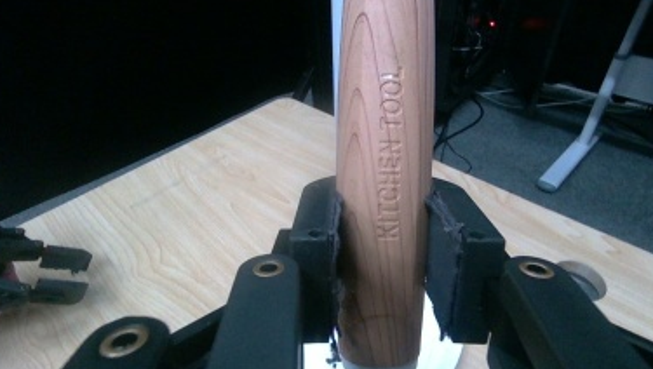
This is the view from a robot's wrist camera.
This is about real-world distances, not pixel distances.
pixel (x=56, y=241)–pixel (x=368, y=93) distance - 0.518m
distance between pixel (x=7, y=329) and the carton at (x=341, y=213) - Carton not found
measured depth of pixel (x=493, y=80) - 1.872m
